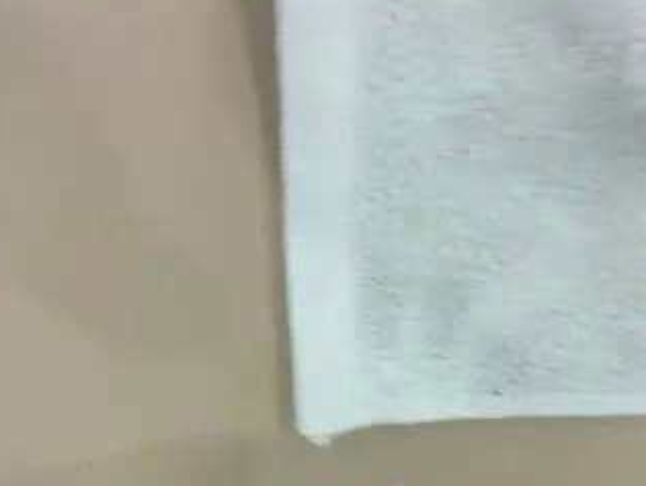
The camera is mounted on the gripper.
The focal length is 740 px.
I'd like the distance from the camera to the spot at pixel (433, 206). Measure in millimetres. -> Looks like 180 mm.
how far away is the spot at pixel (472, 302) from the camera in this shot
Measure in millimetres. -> 187 mm, roughly.
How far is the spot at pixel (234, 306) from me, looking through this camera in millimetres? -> The spot at pixel (234, 306) sits about 184 mm away.
